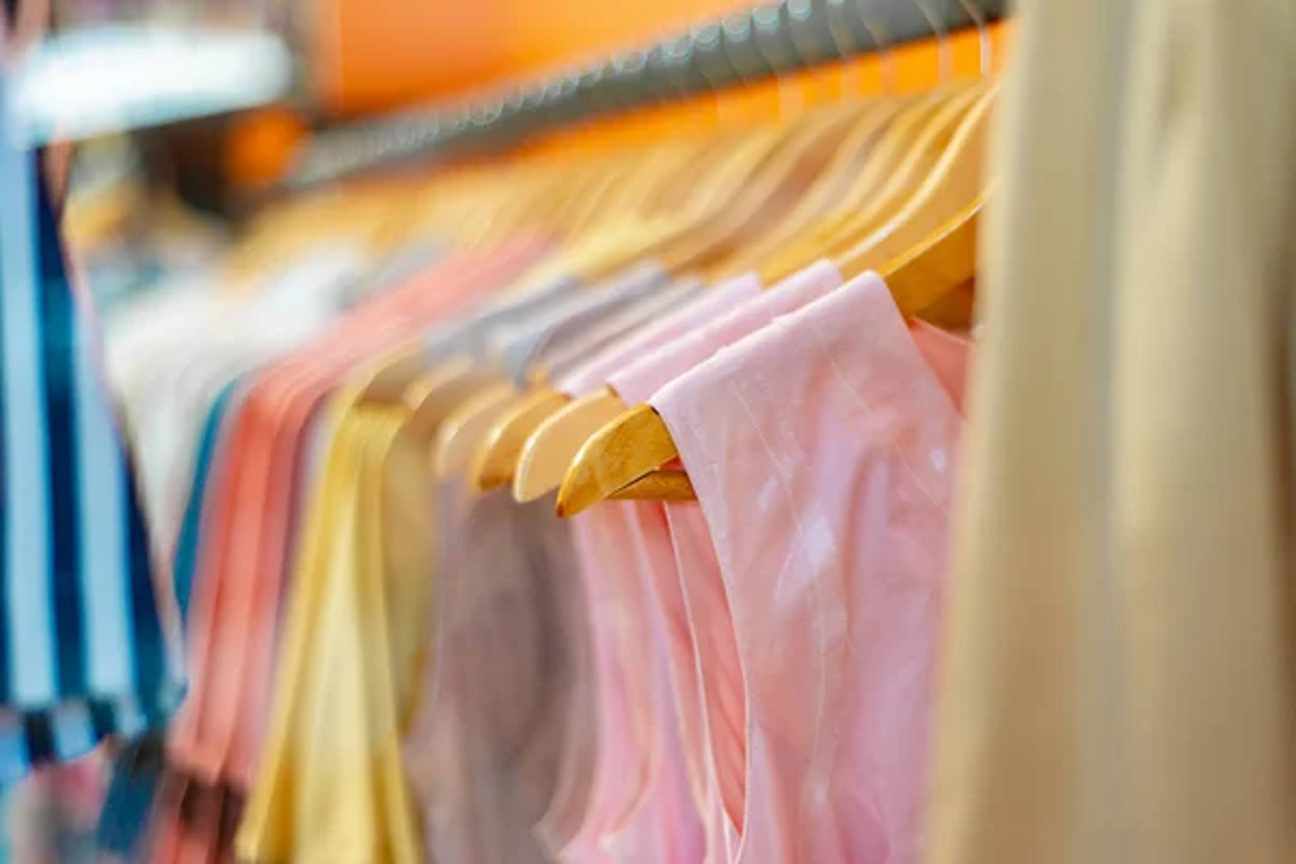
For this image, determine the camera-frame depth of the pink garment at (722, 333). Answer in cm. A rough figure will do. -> 71
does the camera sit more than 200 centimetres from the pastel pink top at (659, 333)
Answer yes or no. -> no
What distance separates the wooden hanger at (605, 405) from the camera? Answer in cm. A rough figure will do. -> 70
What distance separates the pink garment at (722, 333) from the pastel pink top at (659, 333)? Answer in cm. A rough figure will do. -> 4
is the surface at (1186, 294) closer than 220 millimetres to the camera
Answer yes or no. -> no
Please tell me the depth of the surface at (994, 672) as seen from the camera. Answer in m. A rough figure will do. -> 0.55
